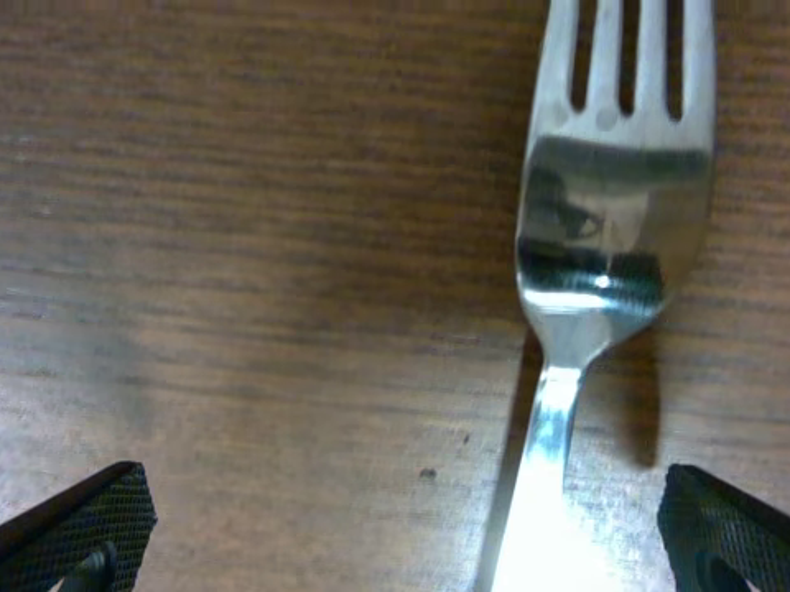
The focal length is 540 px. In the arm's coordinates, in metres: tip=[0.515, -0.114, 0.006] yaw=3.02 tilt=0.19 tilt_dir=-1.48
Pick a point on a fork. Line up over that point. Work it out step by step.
Fork: at (619, 166)
Where the gripper would land: (401, 455)
Error right in the image ≈ 0.033 m
Error up in the image ≈ 0.056 m
Image right, in the arm's axes = (cos(yaw), sin(yaw)) = (cos(3.02), sin(3.02)) = (-0.993, 0.121)
Image up, in the arm's axes = (-sin(yaw), cos(yaw)) = (-0.121, -0.993)
Move = error right · image right + error up · image up = 0.033 · (-0.993, 0.121) + 0.056 · (-0.121, -0.993) = (-0.040, -0.052) m
Goal = tip + move = (0.515, -0.114) + (-0.040, -0.052) = (0.475, -0.166) m
Length of the move = √((-0.040)² + (-0.052)²) = 0.066 m
Lined up before moving (within 0.02 m)? 0.066 ≥ 0.02, so no
